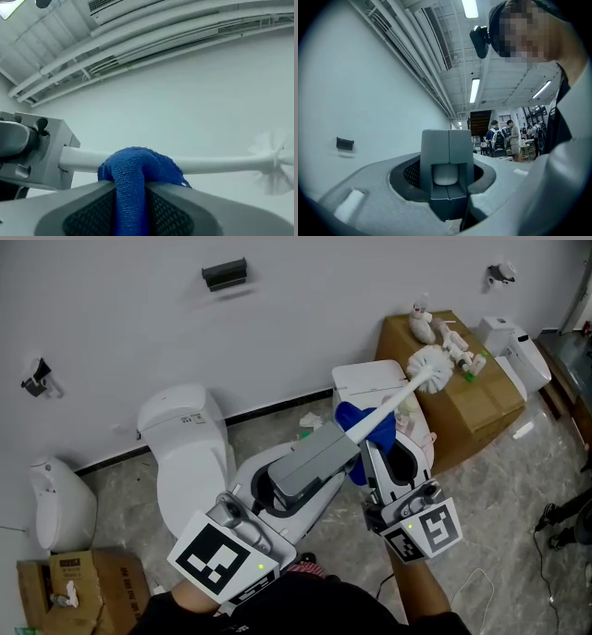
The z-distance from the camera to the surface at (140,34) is 1.4 metres.
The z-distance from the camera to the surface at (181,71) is 1.4 metres.
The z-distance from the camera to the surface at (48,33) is 1.4 metres.
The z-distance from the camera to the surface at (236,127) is 1.0 metres.
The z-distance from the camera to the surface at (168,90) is 1.3 metres.
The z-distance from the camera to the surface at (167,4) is 1.1 metres.
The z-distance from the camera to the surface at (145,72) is 1.6 metres.
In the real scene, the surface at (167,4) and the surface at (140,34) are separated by 0.4 metres, point to point.
